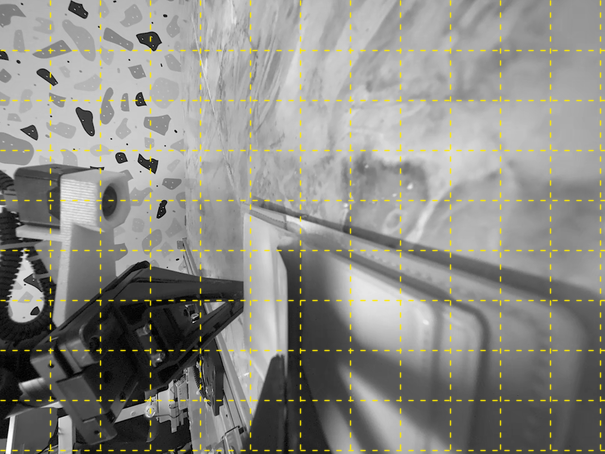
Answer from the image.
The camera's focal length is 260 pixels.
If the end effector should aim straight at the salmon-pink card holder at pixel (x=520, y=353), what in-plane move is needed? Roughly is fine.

Shift 4 cm right and 5 cm up.

